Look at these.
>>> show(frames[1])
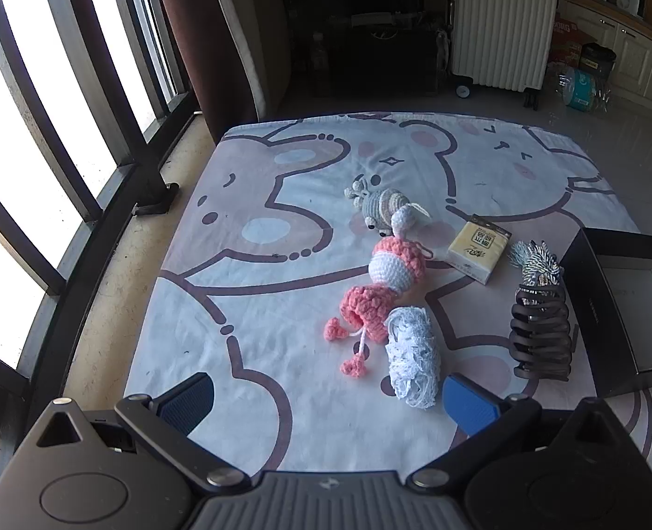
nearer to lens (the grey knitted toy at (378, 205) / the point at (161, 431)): The point at (161, 431).
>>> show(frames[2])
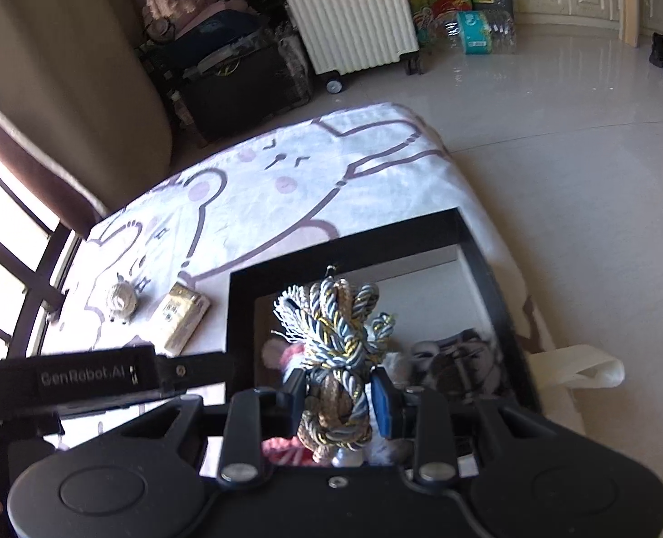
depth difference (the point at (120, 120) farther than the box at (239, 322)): 503 millimeters.
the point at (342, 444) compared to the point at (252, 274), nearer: The point at (342, 444).
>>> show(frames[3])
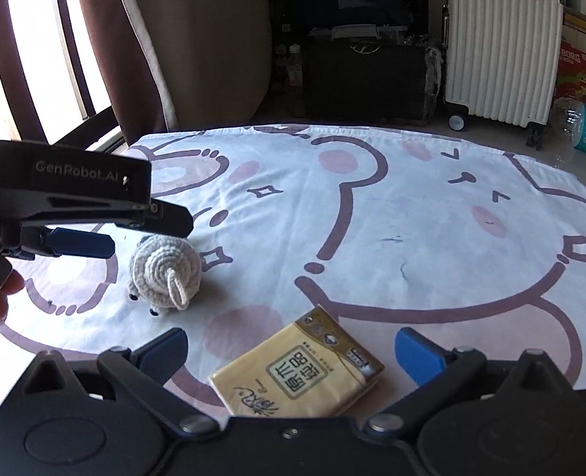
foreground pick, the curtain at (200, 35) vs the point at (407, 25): The curtain at (200, 35).
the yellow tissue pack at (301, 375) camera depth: 149 millimeters.
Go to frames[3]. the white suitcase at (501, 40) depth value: 637 millimeters.
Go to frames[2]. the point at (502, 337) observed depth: 205 millimeters.
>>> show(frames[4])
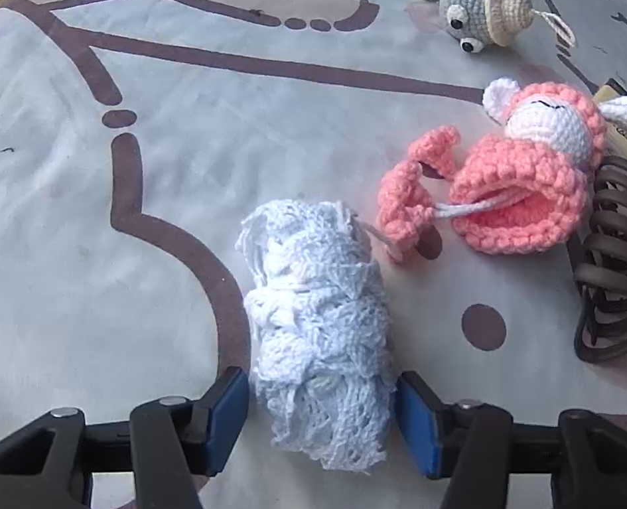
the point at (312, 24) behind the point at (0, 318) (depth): 109 millimeters.
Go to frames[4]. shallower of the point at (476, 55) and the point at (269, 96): The point at (269, 96).
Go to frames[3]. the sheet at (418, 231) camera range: 261 millimeters.
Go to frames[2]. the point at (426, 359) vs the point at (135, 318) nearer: The point at (426, 359).
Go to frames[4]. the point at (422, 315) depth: 191 millimeters.
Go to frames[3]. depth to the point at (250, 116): 910 millimeters.
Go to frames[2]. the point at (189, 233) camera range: 470 millimeters.
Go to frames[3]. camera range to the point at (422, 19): 1026 millimeters.
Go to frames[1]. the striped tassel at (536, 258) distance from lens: 335 millimeters.
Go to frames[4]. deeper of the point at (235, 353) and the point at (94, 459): The point at (235, 353).
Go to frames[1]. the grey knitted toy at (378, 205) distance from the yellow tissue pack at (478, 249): 123 millimeters.
